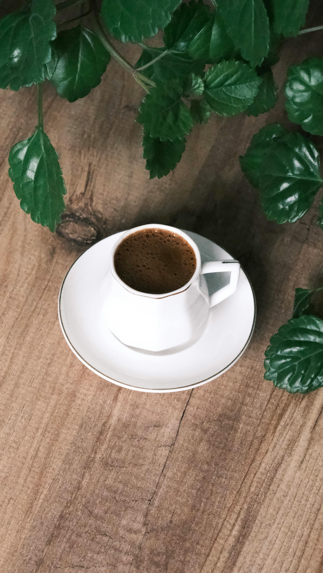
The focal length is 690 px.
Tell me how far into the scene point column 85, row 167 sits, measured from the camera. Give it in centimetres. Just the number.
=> 47.7
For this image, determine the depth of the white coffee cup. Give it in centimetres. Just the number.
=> 38.2
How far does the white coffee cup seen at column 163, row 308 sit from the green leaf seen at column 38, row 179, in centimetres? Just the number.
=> 10.3
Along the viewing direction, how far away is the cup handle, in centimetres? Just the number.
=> 39.0
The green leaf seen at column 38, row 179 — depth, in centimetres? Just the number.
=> 39.6
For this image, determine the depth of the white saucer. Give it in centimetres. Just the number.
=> 40.5
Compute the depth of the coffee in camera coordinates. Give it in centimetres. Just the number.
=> 40.0
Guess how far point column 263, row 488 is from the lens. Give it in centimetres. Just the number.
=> 41.8
